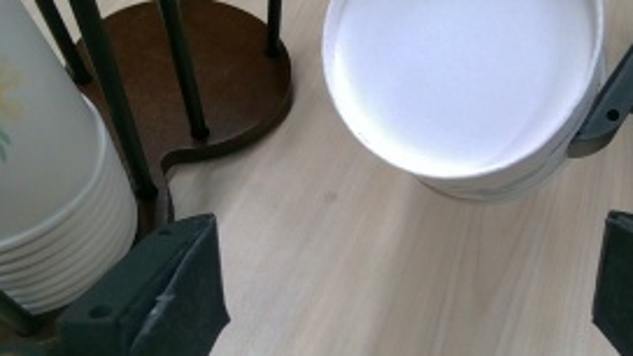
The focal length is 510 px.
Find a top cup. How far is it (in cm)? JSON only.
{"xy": [464, 29], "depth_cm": 9.6}
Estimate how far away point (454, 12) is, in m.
0.10
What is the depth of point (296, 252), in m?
0.22
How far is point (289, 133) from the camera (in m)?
0.25
